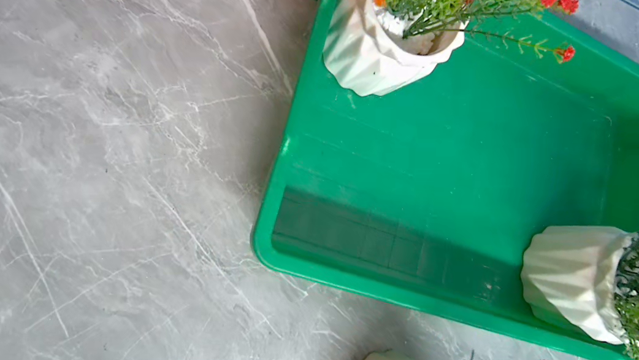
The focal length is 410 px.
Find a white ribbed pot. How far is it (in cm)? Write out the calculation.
Location: (373, 68)
Edge pixels: (335, 11), (425, 75)
Size in the image = √((425 − 335)² + (75 − 11)²) = 110 px
Actual size ≈ 7.7 cm
Distance from the camera = focal length × actual size / size in the image = 410 × 7.7 / 110 = 28.7 cm
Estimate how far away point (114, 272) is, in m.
0.289
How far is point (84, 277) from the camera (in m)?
0.283
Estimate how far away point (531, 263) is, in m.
0.384
